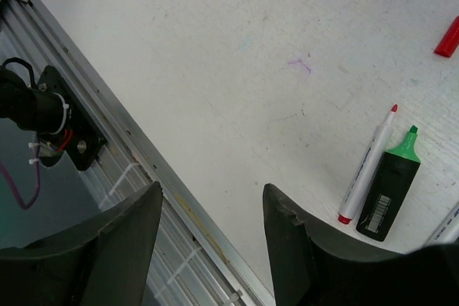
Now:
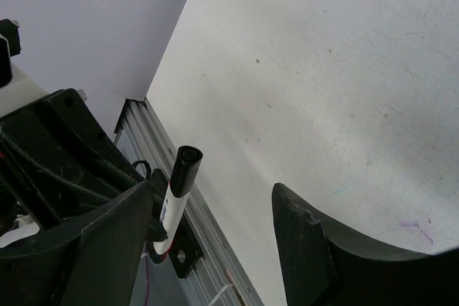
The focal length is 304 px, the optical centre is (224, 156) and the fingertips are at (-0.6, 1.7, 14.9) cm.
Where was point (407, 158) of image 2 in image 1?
[295, 8]
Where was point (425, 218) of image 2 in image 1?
[306, 54]
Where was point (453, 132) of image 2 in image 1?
out of view
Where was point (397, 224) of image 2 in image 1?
[285, 63]
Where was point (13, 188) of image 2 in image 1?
out of view
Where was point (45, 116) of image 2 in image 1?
out of view
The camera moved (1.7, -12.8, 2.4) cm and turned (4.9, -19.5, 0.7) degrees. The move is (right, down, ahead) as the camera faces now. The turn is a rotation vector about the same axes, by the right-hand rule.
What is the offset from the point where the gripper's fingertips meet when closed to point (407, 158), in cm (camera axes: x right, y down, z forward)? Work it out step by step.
Same point in image 1: (295, 8)
Lens distortion: small
Without the rotation = (295, 8) rotated by (-4.9, 19.5, -0.7) degrees = (411, 18)
Shift in y = 18 - 158 = -140 px
Pixels from centre = 18 - 156 = -138 px
Depth = (focal length * move down - pixels from centre * move ahead) / shift = (304 * (-12.8) - (-138) * 2.4) / (-140) = (-3891.2 - (-331.2)) / (-140) = -3560 / (-140) = 25.4 cm
Right of the camera: about 15.5 cm
Down from the camera: about 0.1 cm
From the fingertips = (right, down, depth) - fingertips = (15.5, 0.1, 25.4) - (-0.6, 1.7, 14.9) = (16.1, -1.6, 10.5) cm
Between the fingers? no
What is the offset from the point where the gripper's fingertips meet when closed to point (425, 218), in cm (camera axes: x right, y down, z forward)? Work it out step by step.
Same point in image 1: (306, 54)
Lens distortion: small
Without the rotation = (306, 54) rotated by (-4.9, 19.5, -0.7) degrees = (428, 66)
Shift in y = 66 - 218 = -152 px
Pixels from centre = 66 - 156 = -90 px
Depth = (focal length * move down - pixels from centre * move ahead) / shift = (304 * (-12.8) - (-90) * 2.4) / (-152) = (-3891.2 - (-216)) / (-152) = -3675.2 / (-152) = 24.2 cm
Right of the camera: about 16.3 cm
Down from the camera: about 5.0 cm
From the fingertips = (right, down, depth) - fingertips = (16.3, 5.0, 24.2) - (-0.6, 1.7, 14.9) = (16.9, 3.3, 9.3) cm
Between the fingers? no
